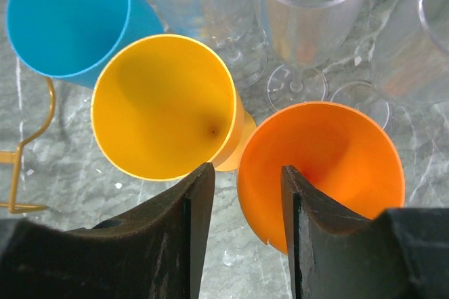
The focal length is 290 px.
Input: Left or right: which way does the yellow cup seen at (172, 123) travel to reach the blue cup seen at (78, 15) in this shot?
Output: left
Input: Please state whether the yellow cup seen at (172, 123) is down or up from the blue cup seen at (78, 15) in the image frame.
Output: down
